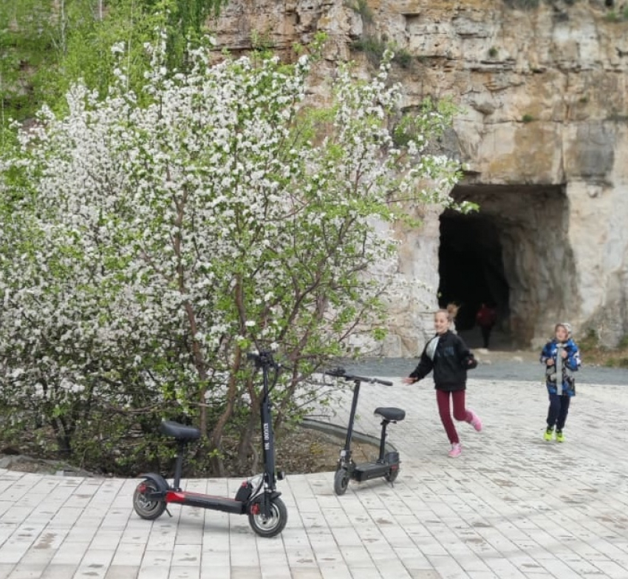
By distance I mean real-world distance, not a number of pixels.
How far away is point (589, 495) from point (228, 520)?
3.42 meters

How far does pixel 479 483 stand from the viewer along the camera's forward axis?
917cm

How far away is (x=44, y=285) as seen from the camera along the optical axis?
32.4 ft

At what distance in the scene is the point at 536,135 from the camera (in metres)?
26.7

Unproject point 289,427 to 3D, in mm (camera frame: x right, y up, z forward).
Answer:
(-254, -1456, 10422)

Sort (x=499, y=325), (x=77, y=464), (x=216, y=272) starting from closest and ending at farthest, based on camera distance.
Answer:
(x=216, y=272), (x=77, y=464), (x=499, y=325)

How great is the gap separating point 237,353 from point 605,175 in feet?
65.2

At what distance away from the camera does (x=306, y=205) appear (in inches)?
371

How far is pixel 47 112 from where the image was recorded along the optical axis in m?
11.4

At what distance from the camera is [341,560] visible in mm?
6348

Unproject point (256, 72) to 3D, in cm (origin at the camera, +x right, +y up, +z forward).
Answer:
(-54, 205, 930)

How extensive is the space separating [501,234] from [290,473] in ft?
73.8

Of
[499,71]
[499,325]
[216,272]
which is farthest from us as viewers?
[499,325]

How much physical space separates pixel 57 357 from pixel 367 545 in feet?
15.5

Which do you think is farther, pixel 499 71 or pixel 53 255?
pixel 499 71

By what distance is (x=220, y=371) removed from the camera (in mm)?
9758

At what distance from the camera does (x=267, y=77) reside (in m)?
9.24

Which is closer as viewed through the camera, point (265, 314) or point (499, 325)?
point (265, 314)

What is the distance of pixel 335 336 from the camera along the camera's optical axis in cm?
1024

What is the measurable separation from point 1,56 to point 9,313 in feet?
68.1

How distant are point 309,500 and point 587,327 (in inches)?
802

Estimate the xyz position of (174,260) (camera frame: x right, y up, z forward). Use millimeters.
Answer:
(-1298, 269, 9164)

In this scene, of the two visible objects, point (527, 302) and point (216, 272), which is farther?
point (527, 302)
